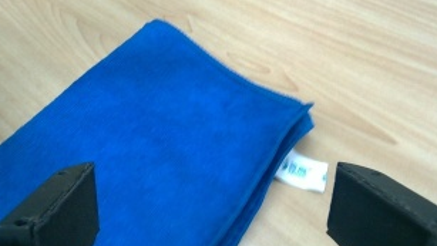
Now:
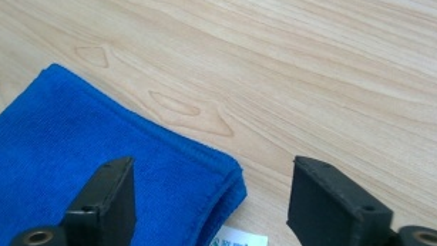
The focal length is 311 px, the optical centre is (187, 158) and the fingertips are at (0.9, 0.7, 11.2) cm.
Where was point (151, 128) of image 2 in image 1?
[234, 76]
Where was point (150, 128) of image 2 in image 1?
[233, 76]
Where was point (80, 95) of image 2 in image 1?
[179, 43]
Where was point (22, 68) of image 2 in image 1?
[119, 27]
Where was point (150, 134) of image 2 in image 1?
[233, 80]
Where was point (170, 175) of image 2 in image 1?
[248, 111]
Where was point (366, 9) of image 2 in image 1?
[410, 7]
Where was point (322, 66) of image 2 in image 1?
[372, 46]
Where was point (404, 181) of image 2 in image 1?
out of view
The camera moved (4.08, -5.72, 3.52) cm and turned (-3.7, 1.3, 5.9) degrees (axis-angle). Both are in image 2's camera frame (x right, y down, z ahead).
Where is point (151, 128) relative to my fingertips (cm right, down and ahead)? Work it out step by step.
Same point in image 1: (234, 76)
Lens distortion: small
Without the rotation = (234, 76) rotated by (3.7, -1.3, -5.9) degrees = (218, 50)
Disparity in y = 50 − 128 = -78 px
Pixels from centre = 50 − 158 = -108 px
Depth = (focal length × move down − pixels from centre × move ahead) / disparity = (311 × (-5.72) − (-108) × 3.52) / (-78) = (-1778.92 − (-380.16)) / (-78) = -1398.76 / (-78) = 17.9 cm
Right of the camera = (x − centre x) × depth / focal length = (151 − 187) × 17.9 / 311 = -2.1 cm
Down from the camera = (y − centre y) × depth / focal length = (128 − 158) × 17.9 / 311 = -1.7 cm
Offset = (right, down, depth) − fingertips = (-2.1, -1.7, 17.9) − (0.9, 0.7, 11.2) = (-3.0, -2.4, 6.7) cm
Between the fingers? no
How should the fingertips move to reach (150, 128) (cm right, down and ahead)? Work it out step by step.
Same point in image 1: (233, 76)
Lens distortion: small
Without the rotation = (233, 76) rotated by (3.7, -1.3, -5.9) degrees = (217, 50)
Disparity in y = 50 − 128 = -78 px
Pixels from centre = 50 − 158 = -108 px
Depth = (focal length × move down − pixels from centre × move ahead) / disparity = (311 × (-5.72) − (-108) × 3.52) / (-78) = (-1778.92 − (-380.16)) / (-78) = -1398.76 / (-78) = 17.9 cm
Right of the camera = (x − centre x) × depth / focal length = (150 − 187) × 17.9 / 311 = -2.1 cm
Down from the camera = (y − centre y) × depth / focal length = (128 − 158) × 17.9 / 311 = -1.7 cm
Offset = (right, down, depth) − fingertips = (-2.1, -1.7, 17.9) − (0.9, 0.7, 11.2) = (-3.0, -2.4, 6.7) cm
Between the fingers? no
